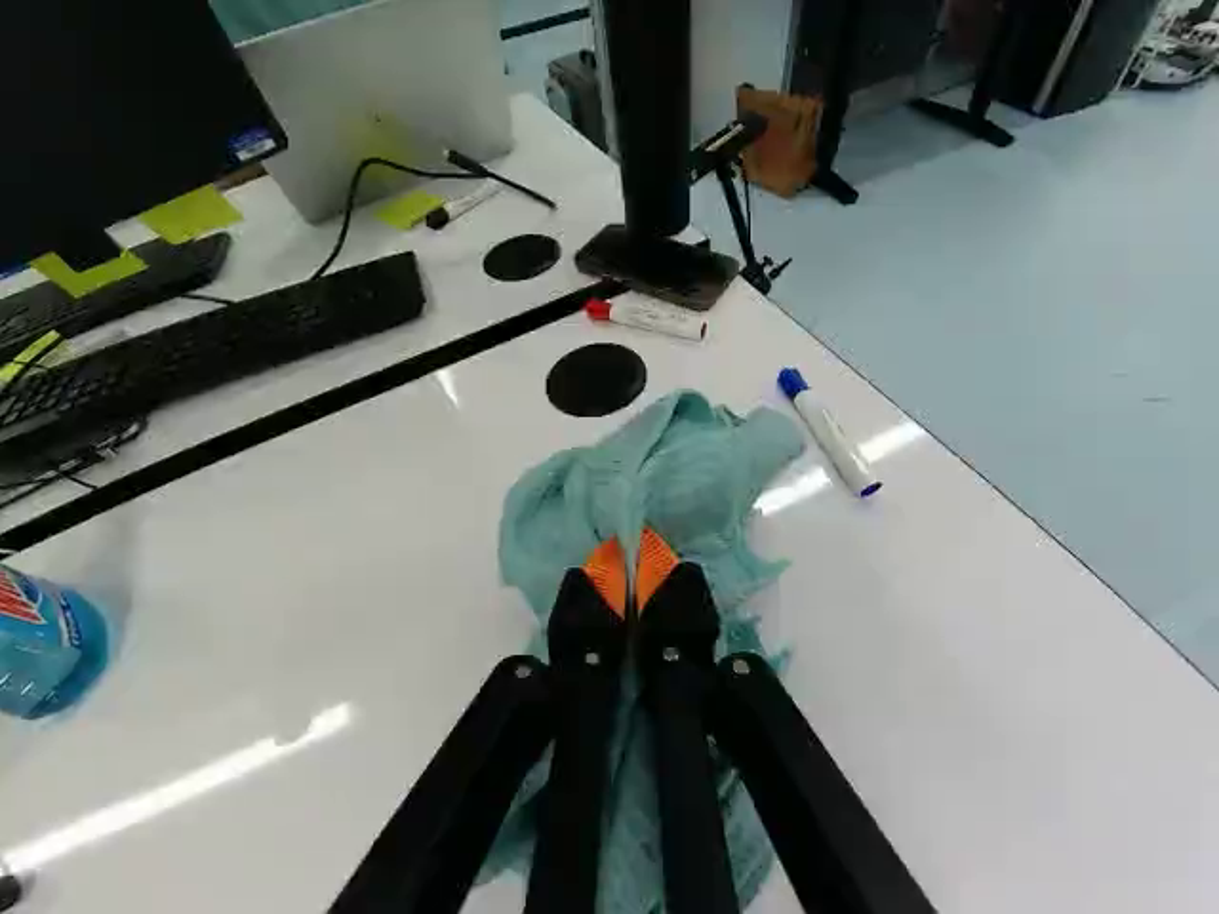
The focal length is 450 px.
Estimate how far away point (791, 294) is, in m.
1.62
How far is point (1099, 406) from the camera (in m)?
1.24
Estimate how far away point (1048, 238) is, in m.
1.65
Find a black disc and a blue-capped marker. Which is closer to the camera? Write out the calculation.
Black disc: at (595, 379), depth ≈ 40.2 cm
Blue-capped marker: at (831, 438), depth ≈ 33.2 cm
Depths: 33.2 < 40.2
Closer: blue-capped marker
